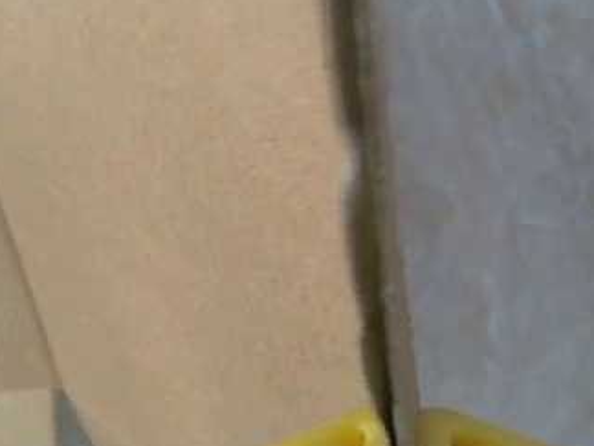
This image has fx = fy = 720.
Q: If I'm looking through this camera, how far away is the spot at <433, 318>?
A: 33cm
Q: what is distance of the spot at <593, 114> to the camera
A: 37cm
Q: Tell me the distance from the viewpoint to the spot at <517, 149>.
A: 35cm
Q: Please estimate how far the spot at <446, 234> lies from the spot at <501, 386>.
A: 8cm
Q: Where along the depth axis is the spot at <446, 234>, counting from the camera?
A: 33cm
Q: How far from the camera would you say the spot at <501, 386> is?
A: 35cm
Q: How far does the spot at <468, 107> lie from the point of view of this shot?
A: 33cm
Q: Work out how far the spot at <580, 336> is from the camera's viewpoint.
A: 38cm
